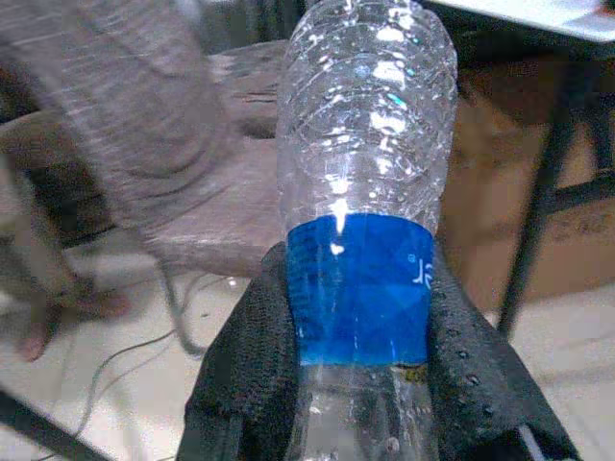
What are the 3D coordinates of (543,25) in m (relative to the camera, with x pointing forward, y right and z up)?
(0.406, 0.247, 0.219)

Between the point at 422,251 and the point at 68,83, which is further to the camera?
the point at 68,83

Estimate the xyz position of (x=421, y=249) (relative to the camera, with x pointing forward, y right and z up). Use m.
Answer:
(0.069, 0.020, -0.003)

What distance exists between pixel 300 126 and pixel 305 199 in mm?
18

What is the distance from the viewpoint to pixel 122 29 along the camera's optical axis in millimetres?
663

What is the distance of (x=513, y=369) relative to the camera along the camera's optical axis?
2.36 inches

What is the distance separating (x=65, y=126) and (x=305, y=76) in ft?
1.98

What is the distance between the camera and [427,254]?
0.07 meters

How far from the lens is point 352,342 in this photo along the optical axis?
6.6cm

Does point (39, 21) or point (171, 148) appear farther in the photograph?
point (171, 148)

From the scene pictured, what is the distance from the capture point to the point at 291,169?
80 millimetres

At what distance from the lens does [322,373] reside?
0.220ft

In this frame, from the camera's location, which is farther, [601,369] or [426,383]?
[601,369]

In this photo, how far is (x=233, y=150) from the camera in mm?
862

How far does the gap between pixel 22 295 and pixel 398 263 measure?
1088 millimetres

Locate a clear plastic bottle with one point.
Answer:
(364, 192)

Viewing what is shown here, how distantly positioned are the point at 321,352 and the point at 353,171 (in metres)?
0.03

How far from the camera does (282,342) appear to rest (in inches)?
2.56
